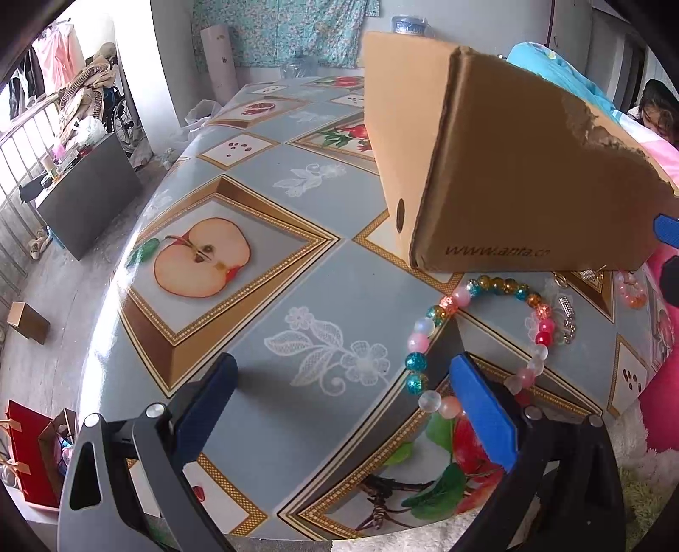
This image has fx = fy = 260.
**Question:** Tell me how far into the scene the point at (x=187, y=167) sits, measured from the camera. Give it in cm. Answer in JSON.
**Answer:** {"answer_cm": 21.3}

**Question:** Check the photo: how much farther is the point at (x=309, y=66) than the point at (x=268, y=347) (cm)? Answer in JSON.
**Answer:** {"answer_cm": 122.5}

**Question:** Is the point at (x=217, y=287) nearer the camera than the point at (x=254, y=120), or is it the reverse? Answer in JSON.
**Answer:** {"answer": "point at (x=217, y=287)"}

**Question:** What depth does the camera see the point at (x=360, y=258) at (cm)? Answer in JSON.
**Answer:** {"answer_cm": 14.8}

**Question:** does the point at (x=509, y=203) sit further than 20 cm away from the lens
Answer in JSON.
**Answer:** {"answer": false}

**Question:** Estimate how far the point at (x=268, y=347) lies from the point at (x=509, y=203) in the physical scene. Give it in cm. Answer in JSON.
**Answer:** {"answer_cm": 12.9}

